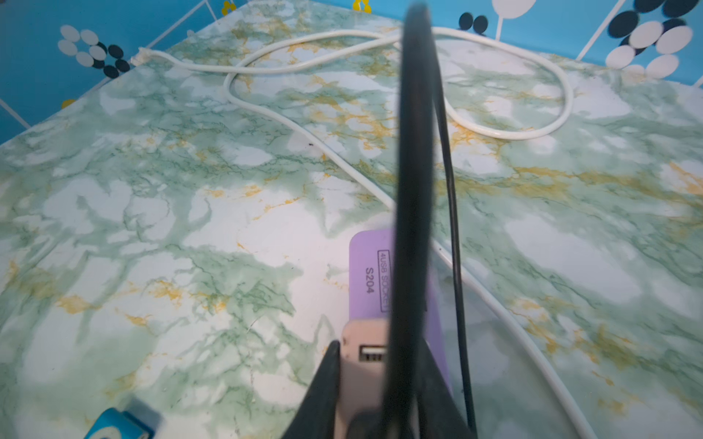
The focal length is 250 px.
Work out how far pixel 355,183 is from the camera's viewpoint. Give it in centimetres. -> ~22.2 cm
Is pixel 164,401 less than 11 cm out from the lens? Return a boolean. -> false
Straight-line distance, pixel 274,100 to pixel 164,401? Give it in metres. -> ~0.273 m
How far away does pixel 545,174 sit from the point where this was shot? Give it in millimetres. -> ~214 mm
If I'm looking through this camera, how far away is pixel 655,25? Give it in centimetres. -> ~27.0 cm
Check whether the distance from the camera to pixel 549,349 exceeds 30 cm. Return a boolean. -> false
